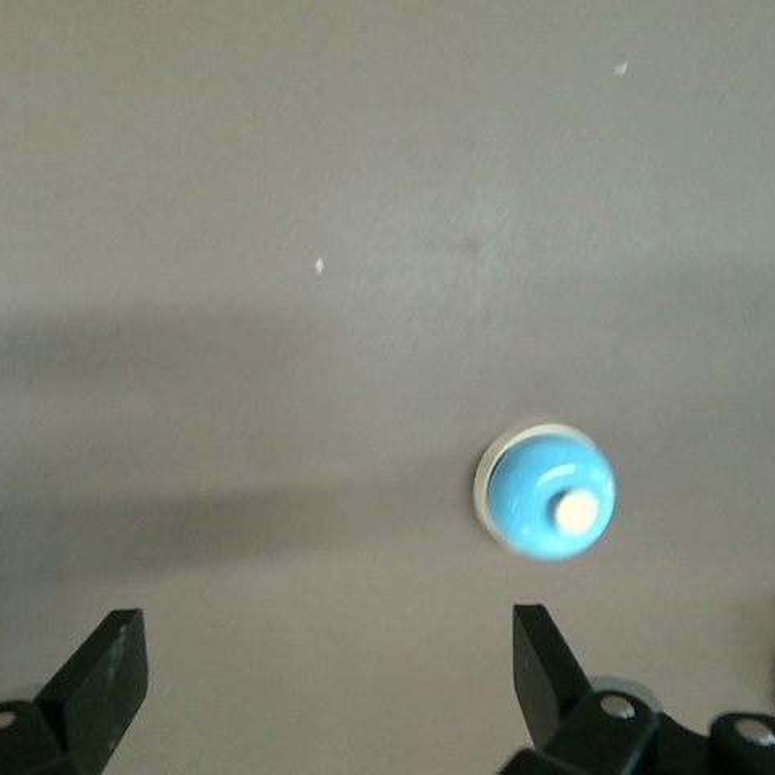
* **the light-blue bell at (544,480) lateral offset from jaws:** 88mm to the right.
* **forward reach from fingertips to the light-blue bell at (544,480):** 111mm.
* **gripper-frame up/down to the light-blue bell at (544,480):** 7mm up.
